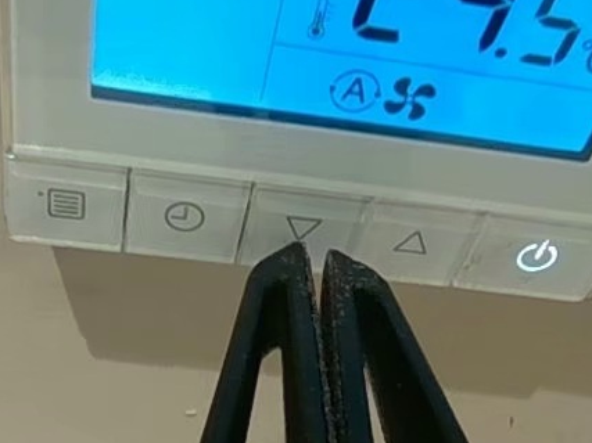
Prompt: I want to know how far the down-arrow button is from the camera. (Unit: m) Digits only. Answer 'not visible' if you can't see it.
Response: 0.121

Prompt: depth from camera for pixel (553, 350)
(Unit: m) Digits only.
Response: 0.162

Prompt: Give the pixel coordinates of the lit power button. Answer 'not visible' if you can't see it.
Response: (534, 258)

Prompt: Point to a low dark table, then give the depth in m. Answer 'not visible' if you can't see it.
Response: not visible

